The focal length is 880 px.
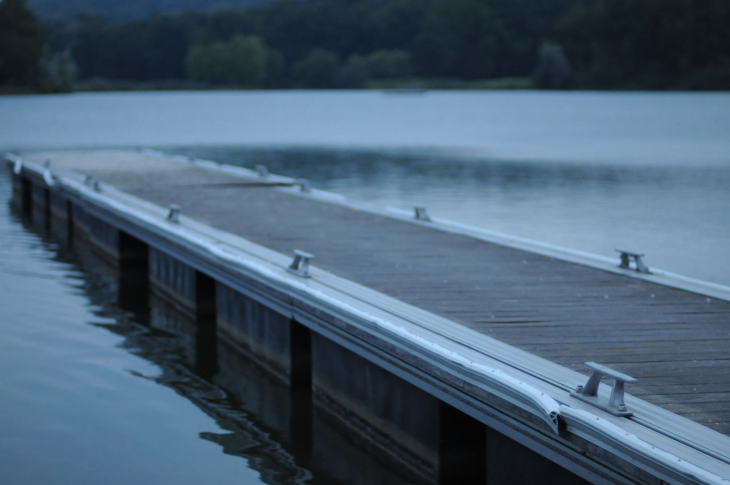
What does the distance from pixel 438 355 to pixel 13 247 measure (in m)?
9.39

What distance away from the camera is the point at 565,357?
4402 millimetres

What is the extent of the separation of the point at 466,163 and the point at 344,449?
21.3m

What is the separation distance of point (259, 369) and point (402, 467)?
2.16 metres

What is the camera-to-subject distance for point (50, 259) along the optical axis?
1126 cm

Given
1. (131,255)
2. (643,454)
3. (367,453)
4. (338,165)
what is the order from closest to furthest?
(643,454)
(367,453)
(131,255)
(338,165)

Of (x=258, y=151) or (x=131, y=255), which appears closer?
(x=131, y=255)

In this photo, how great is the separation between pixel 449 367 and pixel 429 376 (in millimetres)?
199

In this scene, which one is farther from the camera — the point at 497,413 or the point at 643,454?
the point at 497,413

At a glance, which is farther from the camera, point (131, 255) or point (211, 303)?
point (131, 255)

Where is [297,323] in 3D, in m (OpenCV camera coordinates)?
(-0.47, 0.56, 6.11)

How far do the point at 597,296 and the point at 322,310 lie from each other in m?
1.79

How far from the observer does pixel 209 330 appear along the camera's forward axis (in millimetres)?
7996

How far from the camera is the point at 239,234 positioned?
27.2 ft

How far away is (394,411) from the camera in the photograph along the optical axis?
4919mm

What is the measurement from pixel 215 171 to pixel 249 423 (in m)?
9.23

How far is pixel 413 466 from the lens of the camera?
4798mm

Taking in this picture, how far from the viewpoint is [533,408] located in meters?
3.58

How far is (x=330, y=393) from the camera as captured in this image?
5775 mm

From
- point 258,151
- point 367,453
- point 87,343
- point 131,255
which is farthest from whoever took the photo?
point 258,151

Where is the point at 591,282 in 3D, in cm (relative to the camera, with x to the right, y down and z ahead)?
(158, 28, 613)

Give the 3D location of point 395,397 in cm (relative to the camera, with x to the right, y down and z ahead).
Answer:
(17, 86, 489)

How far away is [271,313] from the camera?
6479 mm
